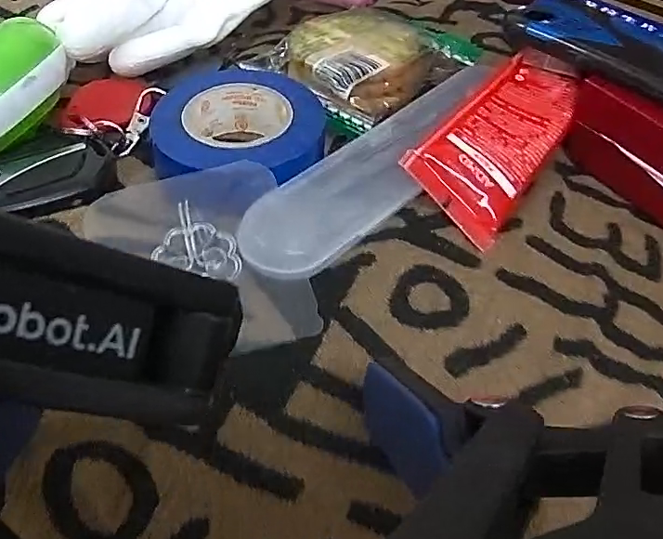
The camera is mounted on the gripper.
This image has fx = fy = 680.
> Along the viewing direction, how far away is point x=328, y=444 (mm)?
159
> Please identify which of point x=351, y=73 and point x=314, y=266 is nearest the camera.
point x=314, y=266
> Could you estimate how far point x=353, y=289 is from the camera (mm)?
194
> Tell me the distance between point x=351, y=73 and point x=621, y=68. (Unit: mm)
97
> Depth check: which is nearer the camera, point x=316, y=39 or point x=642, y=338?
point x=642, y=338
